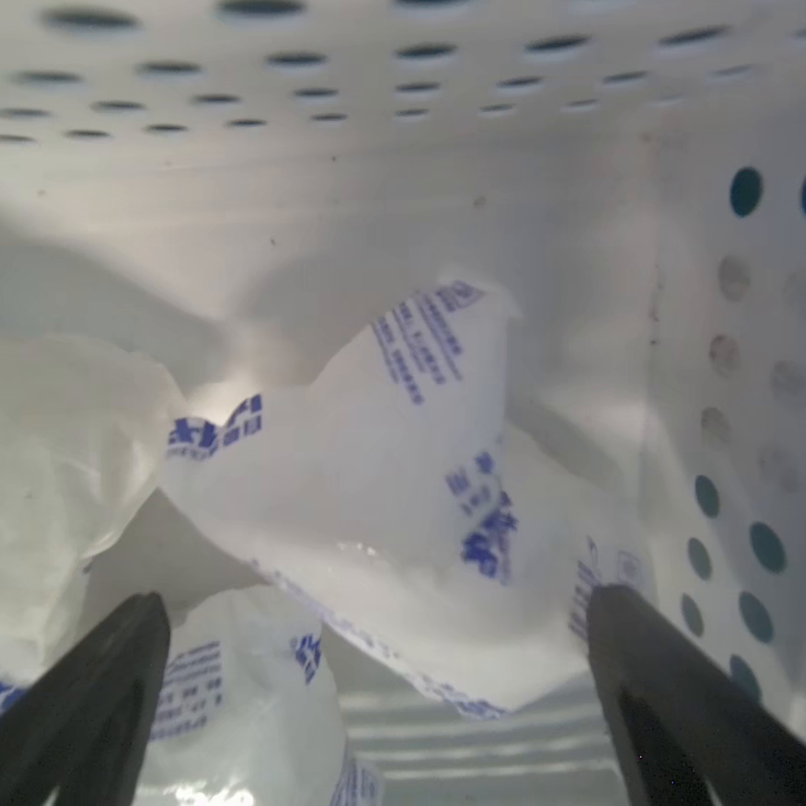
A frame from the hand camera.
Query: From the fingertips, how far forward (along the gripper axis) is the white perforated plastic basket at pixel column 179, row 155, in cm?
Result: 4.6
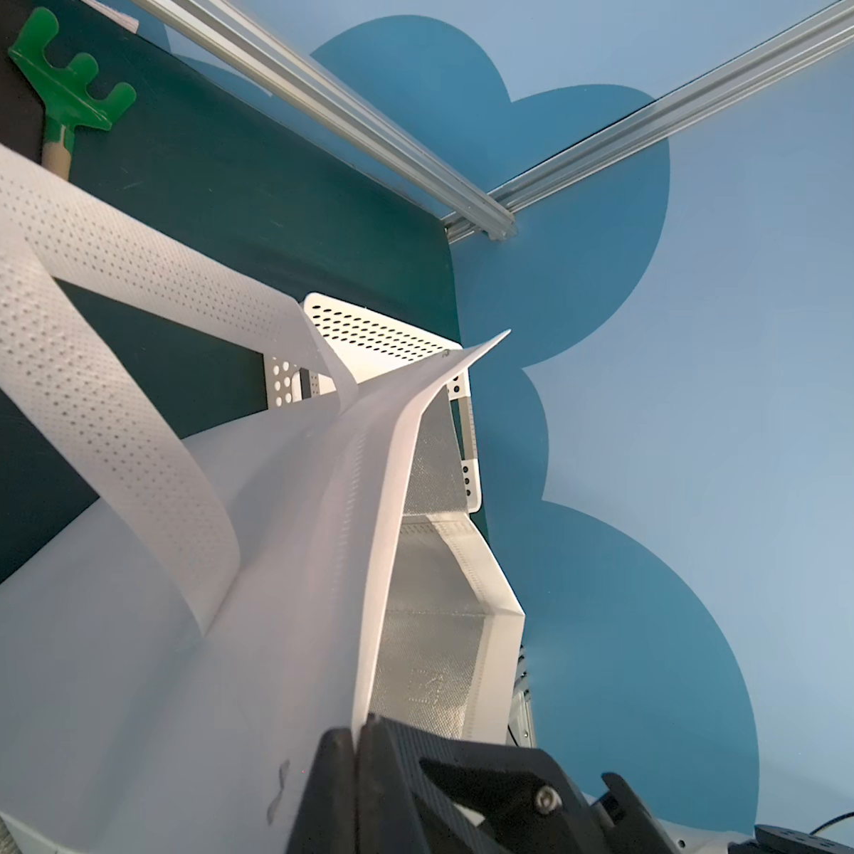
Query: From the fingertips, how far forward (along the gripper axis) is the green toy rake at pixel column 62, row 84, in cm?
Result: 35.5
